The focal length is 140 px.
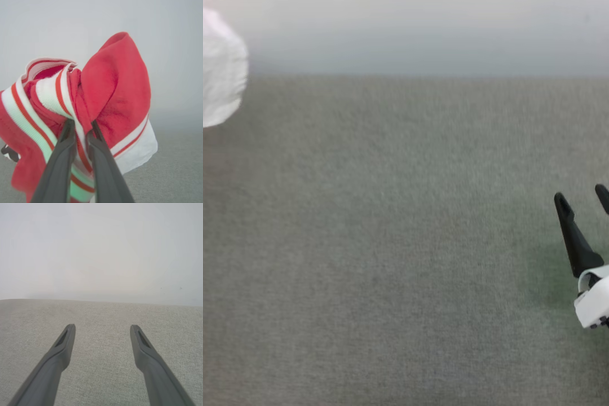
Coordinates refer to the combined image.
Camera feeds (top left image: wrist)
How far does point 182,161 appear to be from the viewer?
1.289 ft

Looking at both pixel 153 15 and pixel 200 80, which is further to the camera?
pixel 200 80

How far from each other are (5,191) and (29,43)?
40.2cm

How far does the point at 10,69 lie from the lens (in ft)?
1.54

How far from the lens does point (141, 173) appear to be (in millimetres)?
353

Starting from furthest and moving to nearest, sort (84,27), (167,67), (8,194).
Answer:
(167,67) → (84,27) → (8,194)

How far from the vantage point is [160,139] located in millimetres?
431

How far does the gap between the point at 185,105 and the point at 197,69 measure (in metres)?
0.19

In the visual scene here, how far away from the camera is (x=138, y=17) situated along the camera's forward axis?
13.71 inches

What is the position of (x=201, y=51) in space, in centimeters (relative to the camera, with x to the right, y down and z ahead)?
(28.9, -14.5, 42.6)

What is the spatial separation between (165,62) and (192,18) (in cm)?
13.3

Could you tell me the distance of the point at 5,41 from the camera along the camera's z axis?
0.39 meters

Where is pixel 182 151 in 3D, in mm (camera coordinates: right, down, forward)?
(223, 138, 415)

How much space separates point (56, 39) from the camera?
38.9cm

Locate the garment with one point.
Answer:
(117, 84)

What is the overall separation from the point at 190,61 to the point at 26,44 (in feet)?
1.68

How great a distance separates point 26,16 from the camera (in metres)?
0.33

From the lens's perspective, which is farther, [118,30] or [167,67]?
[167,67]
